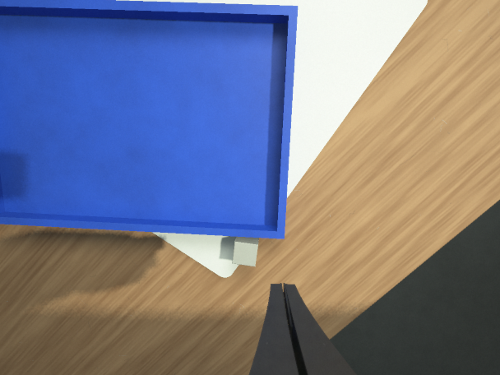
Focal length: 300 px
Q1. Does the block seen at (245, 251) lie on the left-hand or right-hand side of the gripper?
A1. I'm going with left.

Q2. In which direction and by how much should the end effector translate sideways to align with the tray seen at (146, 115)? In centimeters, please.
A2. For the tray seen at (146, 115): 10.7 cm left.

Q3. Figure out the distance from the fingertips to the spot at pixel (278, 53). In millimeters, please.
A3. Around 191 mm to the spot at pixel (278, 53).

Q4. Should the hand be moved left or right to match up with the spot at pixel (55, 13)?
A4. From what I can see, left.

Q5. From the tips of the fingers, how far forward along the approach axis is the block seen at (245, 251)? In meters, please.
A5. 0.118 m from the fingertips.

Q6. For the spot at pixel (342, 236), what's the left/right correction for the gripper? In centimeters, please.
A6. 6.6 cm right, roughly.

